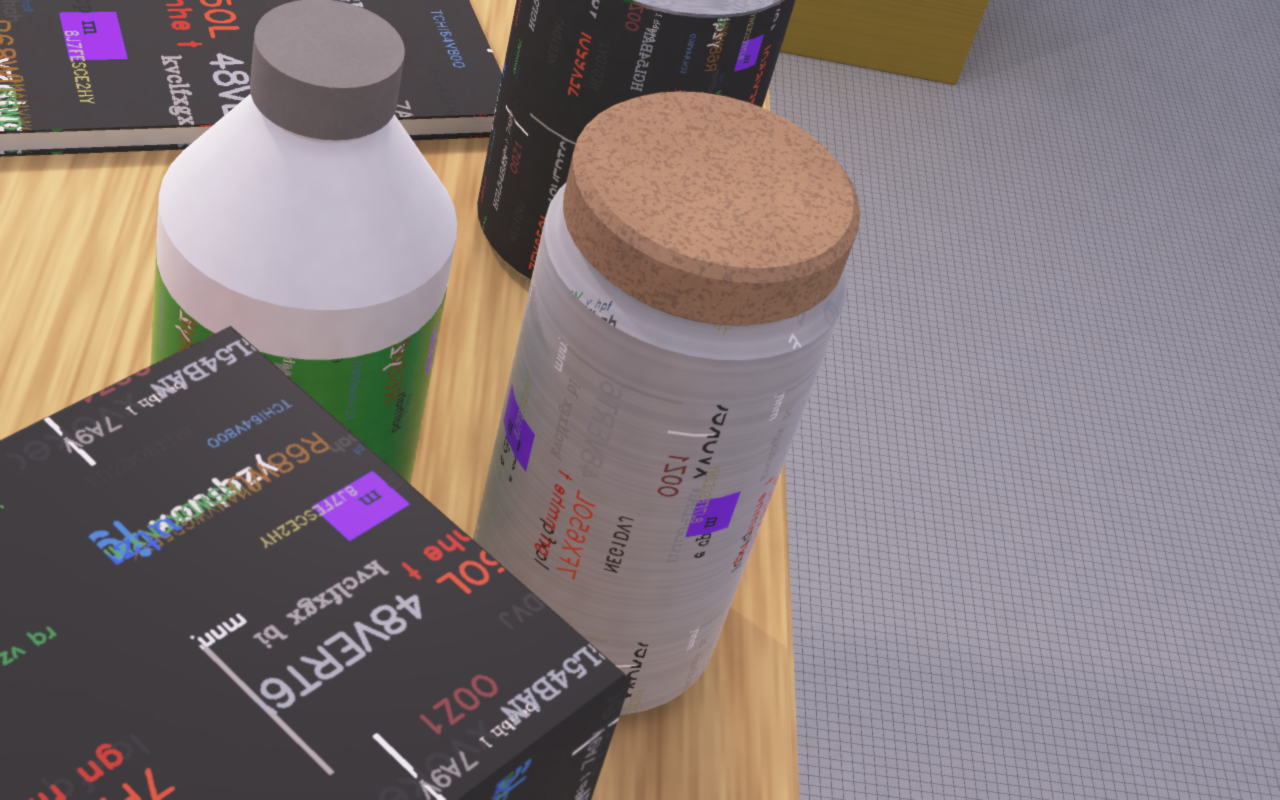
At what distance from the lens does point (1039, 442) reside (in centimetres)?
198.5

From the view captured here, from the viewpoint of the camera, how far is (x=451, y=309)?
0.559m

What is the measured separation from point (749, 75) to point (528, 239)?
0.268ft

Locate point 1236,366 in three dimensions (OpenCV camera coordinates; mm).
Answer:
(650, -37, 2140)

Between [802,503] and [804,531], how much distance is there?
0.035 m

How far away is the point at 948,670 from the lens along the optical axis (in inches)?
68.65

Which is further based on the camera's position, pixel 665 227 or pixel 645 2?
pixel 645 2

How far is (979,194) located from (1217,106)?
44.7 centimetres

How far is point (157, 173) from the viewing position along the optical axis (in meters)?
0.575

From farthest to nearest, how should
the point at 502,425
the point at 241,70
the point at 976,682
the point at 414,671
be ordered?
1. the point at 976,682
2. the point at 241,70
3. the point at 502,425
4. the point at 414,671

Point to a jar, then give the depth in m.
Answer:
(665, 372), 0.385 m

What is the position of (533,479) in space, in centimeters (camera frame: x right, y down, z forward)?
(-2.3, 1.7, 42.2)

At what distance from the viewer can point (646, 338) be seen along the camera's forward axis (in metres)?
0.381

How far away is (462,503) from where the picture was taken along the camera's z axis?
50.8 cm

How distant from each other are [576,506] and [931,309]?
171.9cm

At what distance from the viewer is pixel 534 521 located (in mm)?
428

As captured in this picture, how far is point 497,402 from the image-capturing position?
53.7 centimetres

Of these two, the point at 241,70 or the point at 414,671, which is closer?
the point at 414,671
